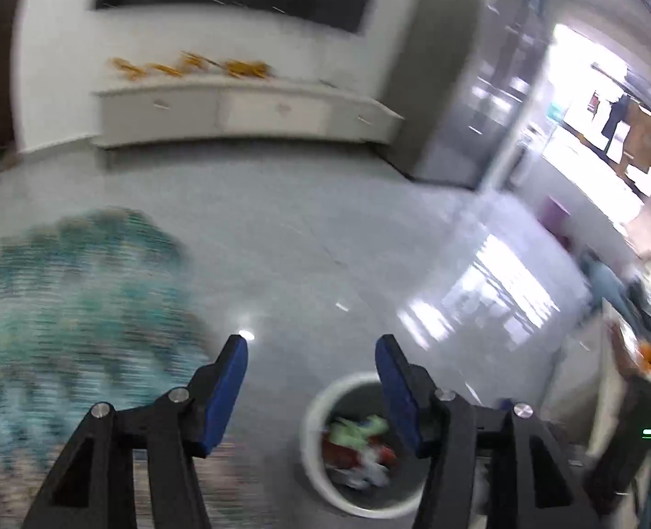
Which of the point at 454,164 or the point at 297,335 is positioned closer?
the point at 297,335

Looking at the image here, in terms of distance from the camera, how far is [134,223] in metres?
0.239

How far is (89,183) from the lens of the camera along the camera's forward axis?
2.932 ft

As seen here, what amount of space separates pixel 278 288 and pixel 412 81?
1662 mm

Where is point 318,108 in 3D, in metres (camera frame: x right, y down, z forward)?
(-0.029, -0.872, 1.405)

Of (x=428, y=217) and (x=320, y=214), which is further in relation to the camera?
(x=428, y=217)

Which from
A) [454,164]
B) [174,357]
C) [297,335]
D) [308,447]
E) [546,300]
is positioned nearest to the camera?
[174,357]

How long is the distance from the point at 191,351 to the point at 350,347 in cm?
64.8

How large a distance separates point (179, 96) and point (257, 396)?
4.039 ft

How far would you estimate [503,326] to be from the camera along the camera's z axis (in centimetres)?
108.6

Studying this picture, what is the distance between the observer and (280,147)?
1577mm

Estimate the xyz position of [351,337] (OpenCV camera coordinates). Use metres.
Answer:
(0.079, 0.215, 0.814)

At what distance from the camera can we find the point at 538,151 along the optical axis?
2552 millimetres

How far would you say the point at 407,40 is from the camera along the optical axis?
145.3 centimetres

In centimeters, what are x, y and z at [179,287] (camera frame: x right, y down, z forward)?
(-13.2, 2.0, 23.0)

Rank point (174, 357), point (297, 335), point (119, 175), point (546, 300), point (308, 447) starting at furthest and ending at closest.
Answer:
point (546, 300) > point (119, 175) > point (297, 335) > point (308, 447) > point (174, 357)

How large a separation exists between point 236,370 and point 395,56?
2.215 meters

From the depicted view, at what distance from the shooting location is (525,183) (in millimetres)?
2850

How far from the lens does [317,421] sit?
0.362 metres

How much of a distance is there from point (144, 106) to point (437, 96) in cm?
163.4

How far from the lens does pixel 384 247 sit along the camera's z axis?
46.61 inches

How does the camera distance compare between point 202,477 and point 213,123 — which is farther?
point 213,123

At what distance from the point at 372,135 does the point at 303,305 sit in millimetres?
1387
